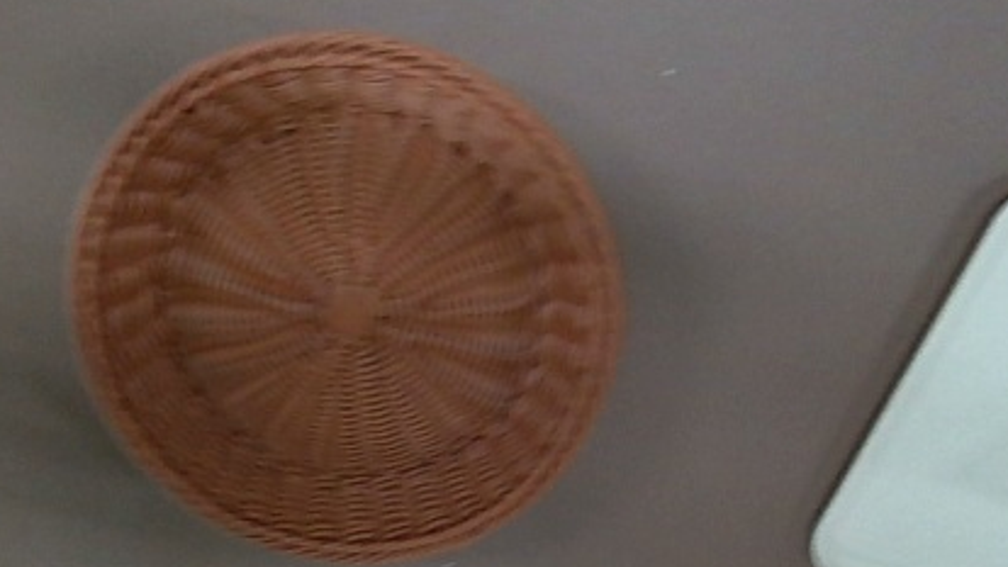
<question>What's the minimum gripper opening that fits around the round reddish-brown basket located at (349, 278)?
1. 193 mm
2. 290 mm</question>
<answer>2</answer>
